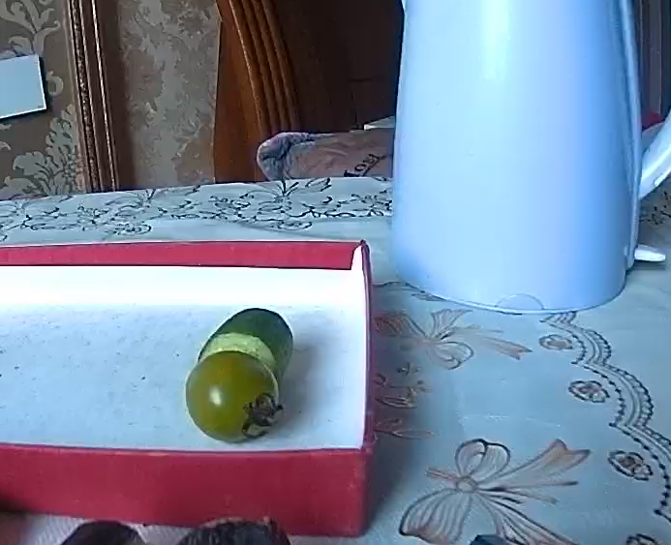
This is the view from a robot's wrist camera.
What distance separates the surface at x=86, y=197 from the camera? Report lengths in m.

about 0.649 metres

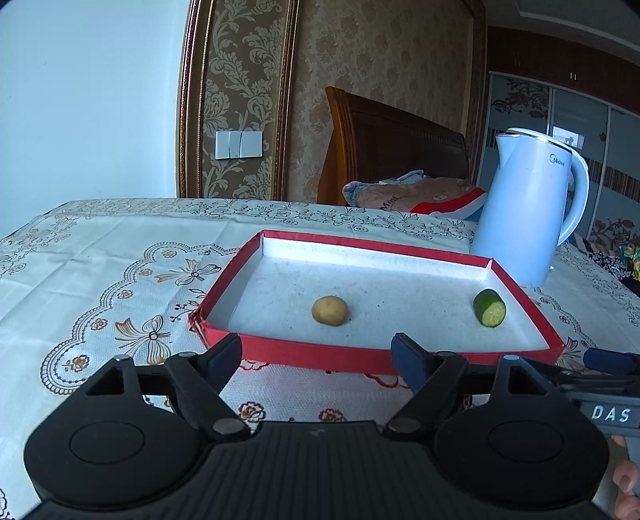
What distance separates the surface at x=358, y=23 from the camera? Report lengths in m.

about 1.072 metres

